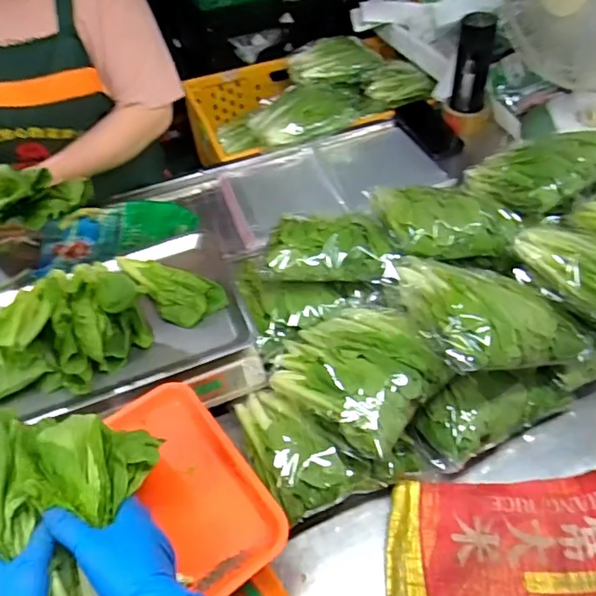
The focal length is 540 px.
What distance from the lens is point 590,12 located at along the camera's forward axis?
2.968 feet

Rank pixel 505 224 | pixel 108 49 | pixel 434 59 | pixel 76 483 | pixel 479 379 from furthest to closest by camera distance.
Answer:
pixel 434 59
pixel 108 49
pixel 505 224
pixel 479 379
pixel 76 483

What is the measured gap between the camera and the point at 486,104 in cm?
118.2

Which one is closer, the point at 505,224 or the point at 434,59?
the point at 505,224

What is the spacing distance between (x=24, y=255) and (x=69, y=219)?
11.1 cm

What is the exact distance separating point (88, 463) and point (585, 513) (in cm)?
52.5

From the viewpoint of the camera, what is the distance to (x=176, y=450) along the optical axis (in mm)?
584

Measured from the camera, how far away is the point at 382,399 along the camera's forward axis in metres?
0.596

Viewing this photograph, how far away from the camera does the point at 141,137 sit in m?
0.938

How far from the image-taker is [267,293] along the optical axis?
798mm

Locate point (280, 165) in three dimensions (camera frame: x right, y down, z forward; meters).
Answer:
(-0.036, -0.281, 1.145)

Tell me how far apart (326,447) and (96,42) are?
0.713 metres

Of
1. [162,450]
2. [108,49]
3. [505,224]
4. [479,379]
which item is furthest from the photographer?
[108,49]

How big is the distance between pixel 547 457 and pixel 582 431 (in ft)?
0.259

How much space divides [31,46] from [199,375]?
23.18 inches

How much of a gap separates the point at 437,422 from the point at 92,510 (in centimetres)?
39.1

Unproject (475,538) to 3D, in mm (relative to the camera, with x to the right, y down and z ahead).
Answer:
(198, 268, 599)

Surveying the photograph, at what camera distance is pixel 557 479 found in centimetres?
62.6

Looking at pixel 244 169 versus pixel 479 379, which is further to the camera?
pixel 244 169

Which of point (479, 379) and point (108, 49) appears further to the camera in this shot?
point (108, 49)

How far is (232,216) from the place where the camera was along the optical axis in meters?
1.031

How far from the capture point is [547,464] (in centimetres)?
67.3

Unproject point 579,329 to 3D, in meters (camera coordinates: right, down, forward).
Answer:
(0.362, 0.041, 0.692)
